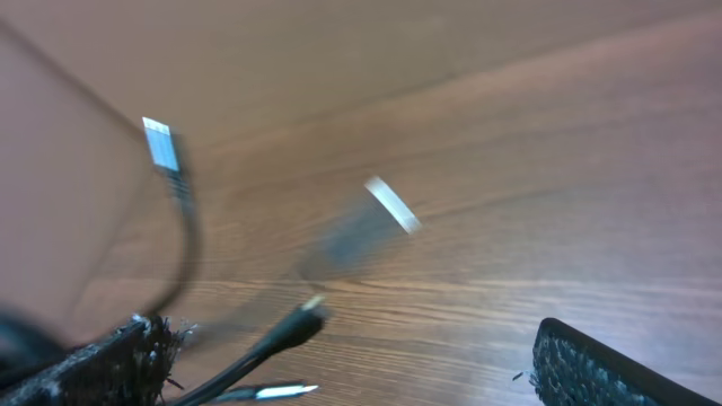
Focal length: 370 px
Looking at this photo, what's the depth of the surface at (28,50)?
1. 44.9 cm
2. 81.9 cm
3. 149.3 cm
2.
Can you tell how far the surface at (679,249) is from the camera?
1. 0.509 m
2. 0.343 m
2.
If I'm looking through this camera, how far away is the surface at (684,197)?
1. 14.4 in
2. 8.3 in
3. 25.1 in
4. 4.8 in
1.
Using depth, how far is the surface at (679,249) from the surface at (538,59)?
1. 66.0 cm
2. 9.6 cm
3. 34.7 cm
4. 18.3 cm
3.
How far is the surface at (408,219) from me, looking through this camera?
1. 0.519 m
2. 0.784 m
1.
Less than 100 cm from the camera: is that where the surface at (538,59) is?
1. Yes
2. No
1.
